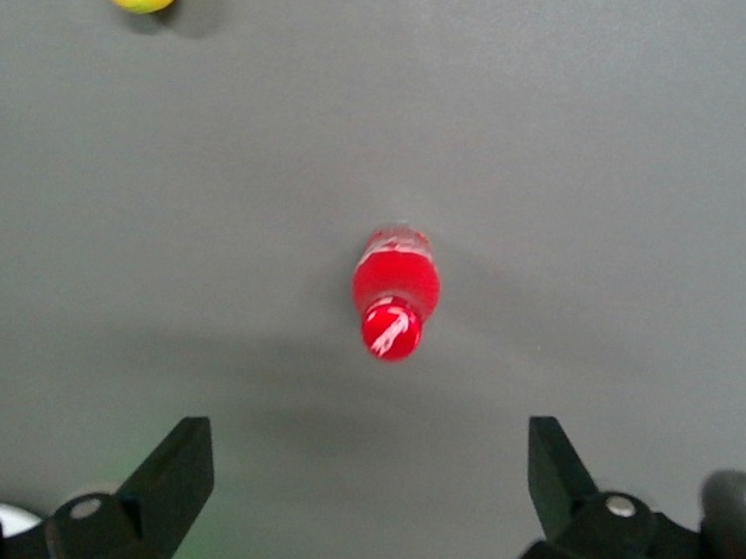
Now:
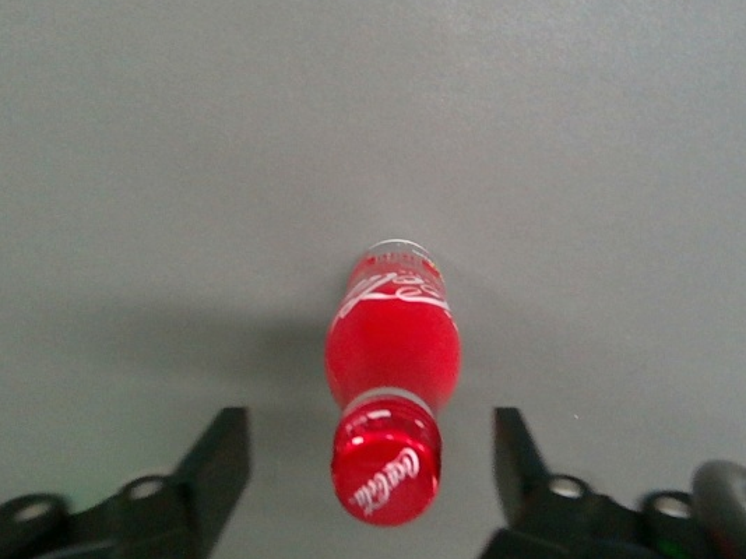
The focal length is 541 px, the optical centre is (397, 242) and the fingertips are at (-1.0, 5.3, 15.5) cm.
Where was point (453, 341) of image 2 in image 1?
[434, 277]
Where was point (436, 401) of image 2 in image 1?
[422, 303]
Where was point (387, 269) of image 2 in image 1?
[390, 236]
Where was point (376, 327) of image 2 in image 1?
[383, 267]
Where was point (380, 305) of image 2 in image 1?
[386, 254]
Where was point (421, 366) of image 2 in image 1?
[412, 287]
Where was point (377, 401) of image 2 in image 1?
[385, 296]
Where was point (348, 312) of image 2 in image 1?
[365, 260]
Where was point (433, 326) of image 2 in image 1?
[420, 266]
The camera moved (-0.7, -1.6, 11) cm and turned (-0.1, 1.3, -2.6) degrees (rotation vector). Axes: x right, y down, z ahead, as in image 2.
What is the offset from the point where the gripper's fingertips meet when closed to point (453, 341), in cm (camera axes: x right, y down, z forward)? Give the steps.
Same point in image 1: (434, 277)
Lens distortion: small
Corrected for the turn = (434, 277) rotated by (0.1, -1.3, 2.6) degrees = (420, 277)
Shift in y = 277 - 341 = -64 px
Pixels from centre = 277 - 242 = 35 px
Depth = (focal length * move down - pixels from centre * move ahead) / shift = (541 * (-1.6) - 35 * 11) / (-64) = (-865.6 - 385) / (-64) = -1250.6 / (-64) = 19.5 cm
Right of the camera = (x - centre x) * depth / focal length = (453 - 397) * 19.5 / 541 = 2.0 cm
Down from the camera = (y - centre y) * depth / focal length = (341 - 242) * 19.5 / 541 = 3.6 cm
From the fingertips = (right, down, depth) - fingertips = (2.0, 3.6, 19.5) - (-1.0, 5.3, 15.5) = (3.0, -1.7, 4.0) cm
Is that point where the fingertips would close? no
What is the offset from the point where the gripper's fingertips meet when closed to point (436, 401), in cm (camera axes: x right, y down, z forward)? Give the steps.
Same point in image 1: (422, 303)
Lens distortion: small
Corrected for the turn = (422, 303) rotated by (0.1, -1.3, 2.6) degrees = (407, 303)
Shift in y = 303 - 401 = -98 px
Pixels from centre = 303 - 242 = 61 px
Depth = (focal length * move down - pixels from centre * move ahead) / shift = (541 * (-1.6) - 61 * 11) / (-98) = (-865.6 - 671) / (-98) = -1536.6 / (-98) = 15.7 cm
Right of the camera = (x - centre x) * depth / focal length = (436 - 397) * 15.7 / 541 = 1.1 cm
Down from the camera = (y - centre y) * depth / focal length = (401 - 242) * 15.7 / 541 = 4.6 cm
From the fingertips = (right, down, depth) - fingertips = (1.1, 4.6, 15.7) - (-1.0, 5.3, 15.5) = (2.1, -0.7, 0.2) cm
Is that point where the fingertips would close? maybe
